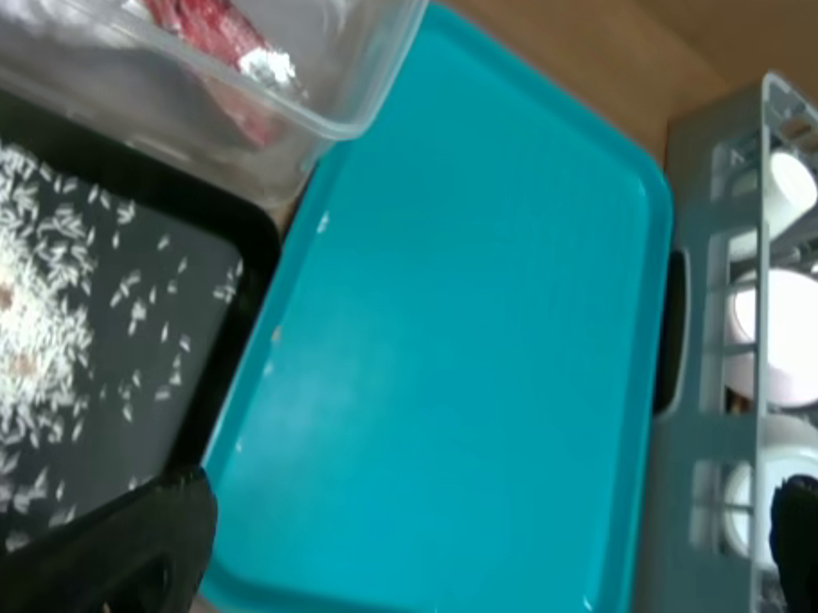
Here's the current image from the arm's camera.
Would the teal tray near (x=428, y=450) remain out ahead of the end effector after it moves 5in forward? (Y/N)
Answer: Y.
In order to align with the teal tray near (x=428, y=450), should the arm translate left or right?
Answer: left
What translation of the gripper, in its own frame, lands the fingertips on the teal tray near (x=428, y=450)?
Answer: 1.7in to the left, then 7.1in down, then 8.5in forward.
